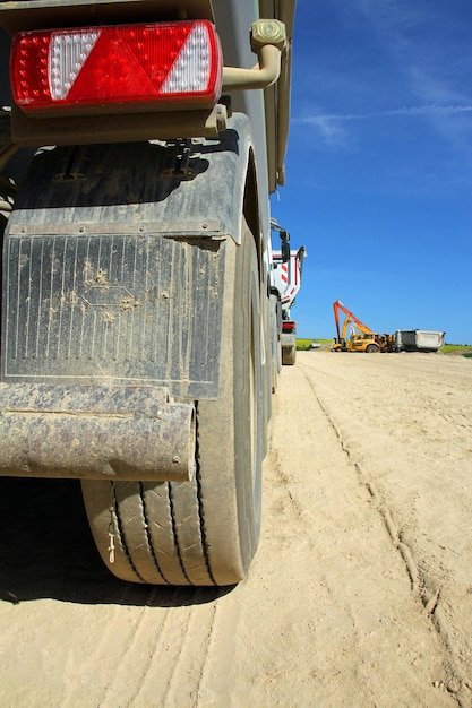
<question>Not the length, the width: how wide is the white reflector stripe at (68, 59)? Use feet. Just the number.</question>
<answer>0.2</answer>
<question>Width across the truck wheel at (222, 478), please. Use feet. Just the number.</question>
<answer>1.3</answer>
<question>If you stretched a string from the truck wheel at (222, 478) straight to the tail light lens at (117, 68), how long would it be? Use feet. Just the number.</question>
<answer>2.8</answer>
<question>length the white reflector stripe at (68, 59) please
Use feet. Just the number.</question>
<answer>0.5</answer>
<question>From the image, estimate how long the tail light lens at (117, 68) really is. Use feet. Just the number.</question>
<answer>1.3</answer>
